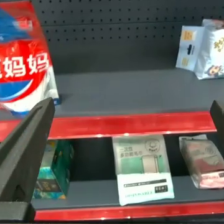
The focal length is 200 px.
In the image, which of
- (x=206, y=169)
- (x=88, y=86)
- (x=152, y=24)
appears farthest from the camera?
(x=206, y=169)

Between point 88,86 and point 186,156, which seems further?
point 186,156

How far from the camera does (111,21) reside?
559 mm

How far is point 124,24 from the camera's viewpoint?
22.16 inches

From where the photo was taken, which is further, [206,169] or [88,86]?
[206,169]

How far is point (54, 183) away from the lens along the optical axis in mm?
586

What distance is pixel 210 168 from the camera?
0.688 m

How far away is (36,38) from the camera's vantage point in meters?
0.297

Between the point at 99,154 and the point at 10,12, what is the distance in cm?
58.9

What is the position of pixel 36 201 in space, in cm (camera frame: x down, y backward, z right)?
(28.6, -65.0, -23.8)

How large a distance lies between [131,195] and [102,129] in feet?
1.126

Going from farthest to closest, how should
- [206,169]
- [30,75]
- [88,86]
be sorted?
[206,169] > [88,86] > [30,75]

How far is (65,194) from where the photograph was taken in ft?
2.146

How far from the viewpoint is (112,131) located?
0.379 metres

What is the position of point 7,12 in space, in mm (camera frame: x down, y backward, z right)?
(-124, -263, -130)

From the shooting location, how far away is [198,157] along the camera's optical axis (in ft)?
2.384

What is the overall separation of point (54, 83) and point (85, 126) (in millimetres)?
94

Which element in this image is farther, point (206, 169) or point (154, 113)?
point (206, 169)

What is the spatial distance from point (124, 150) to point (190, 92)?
33.3cm

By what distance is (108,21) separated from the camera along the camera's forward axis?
55.9 cm

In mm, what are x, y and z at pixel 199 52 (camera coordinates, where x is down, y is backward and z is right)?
(-126, -426, 186)

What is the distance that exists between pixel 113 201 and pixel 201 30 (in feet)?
1.756

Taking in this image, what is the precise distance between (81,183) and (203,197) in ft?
1.338
